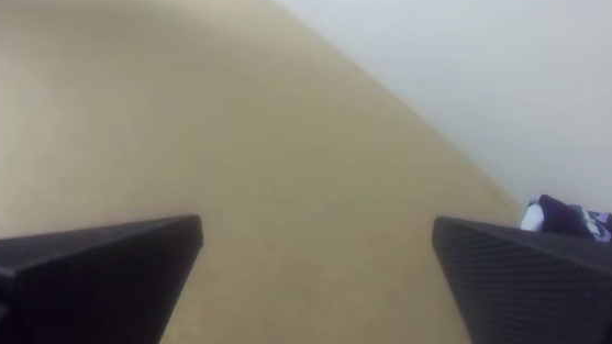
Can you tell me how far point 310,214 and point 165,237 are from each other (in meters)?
0.179

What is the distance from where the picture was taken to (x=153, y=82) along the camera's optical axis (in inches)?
11.60

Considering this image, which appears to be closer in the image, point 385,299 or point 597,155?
point 385,299

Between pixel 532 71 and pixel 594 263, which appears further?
pixel 532 71

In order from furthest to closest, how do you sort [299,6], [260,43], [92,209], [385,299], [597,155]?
[299,6] → [597,155] → [260,43] → [385,299] → [92,209]

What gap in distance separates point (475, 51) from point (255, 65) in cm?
48.6

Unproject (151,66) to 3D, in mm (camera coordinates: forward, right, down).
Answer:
(310, -140, -92)

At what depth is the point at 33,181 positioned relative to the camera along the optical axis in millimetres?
176

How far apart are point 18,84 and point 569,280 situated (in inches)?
12.52

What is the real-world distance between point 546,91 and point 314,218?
0.572 m

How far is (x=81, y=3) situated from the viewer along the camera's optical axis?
0.336 metres

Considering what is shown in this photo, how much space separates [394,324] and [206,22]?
396mm

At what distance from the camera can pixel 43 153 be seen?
192 mm

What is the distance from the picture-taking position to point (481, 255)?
8.2cm

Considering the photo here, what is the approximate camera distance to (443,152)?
442mm

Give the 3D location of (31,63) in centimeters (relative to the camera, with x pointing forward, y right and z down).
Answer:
(23.7, -22.4, -8.0)

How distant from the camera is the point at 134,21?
358 millimetres

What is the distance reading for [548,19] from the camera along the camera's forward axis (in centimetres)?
54.6

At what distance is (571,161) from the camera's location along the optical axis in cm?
58.1

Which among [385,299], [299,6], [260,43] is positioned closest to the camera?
[385,299]

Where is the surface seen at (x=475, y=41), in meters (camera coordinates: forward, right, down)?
(0.659, 0.334, -0.252)

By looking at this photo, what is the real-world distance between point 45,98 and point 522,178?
754mm

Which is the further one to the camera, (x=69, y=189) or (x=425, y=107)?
(x=425, y=107)
